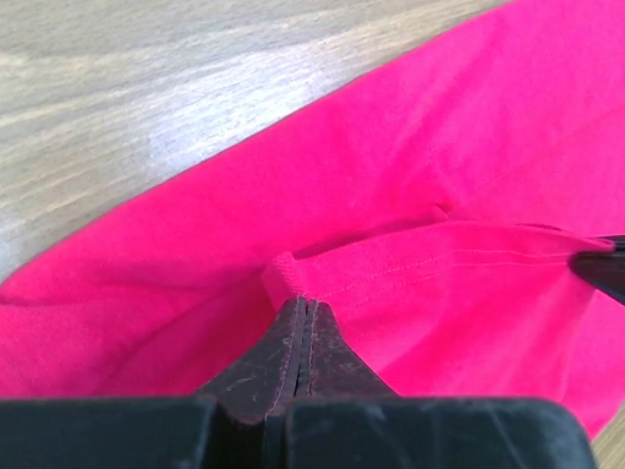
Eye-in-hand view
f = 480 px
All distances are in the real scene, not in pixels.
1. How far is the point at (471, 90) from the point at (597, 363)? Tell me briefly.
~19.4 cm
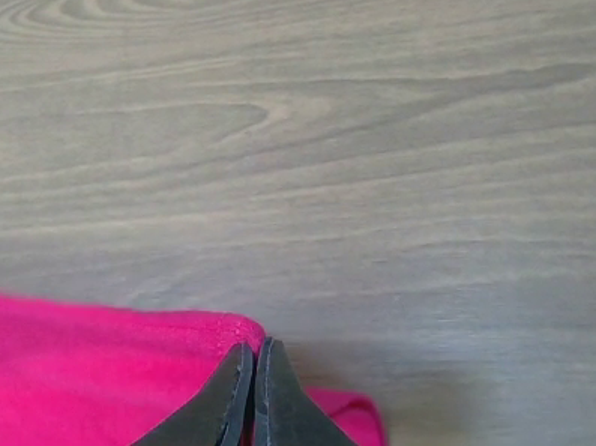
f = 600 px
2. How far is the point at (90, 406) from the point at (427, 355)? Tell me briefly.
~13.3 cm
